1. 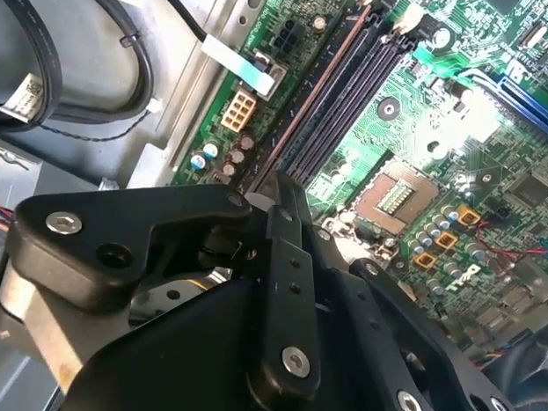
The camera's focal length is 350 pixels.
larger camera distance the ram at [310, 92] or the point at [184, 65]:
The point at [184, 65].
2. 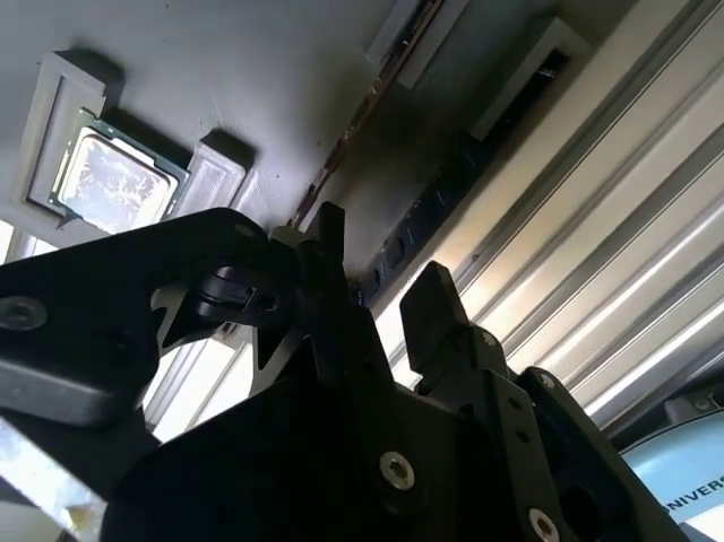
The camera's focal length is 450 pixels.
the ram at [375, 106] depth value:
14.5 cm.
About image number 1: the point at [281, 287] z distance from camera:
7.9 cm.
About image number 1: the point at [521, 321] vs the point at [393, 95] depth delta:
5.7 cm.
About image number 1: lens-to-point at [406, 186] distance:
20.3 cm.
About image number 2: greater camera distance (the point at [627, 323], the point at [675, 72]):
The point at [627, 323].
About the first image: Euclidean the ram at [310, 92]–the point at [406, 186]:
9.2 cm.
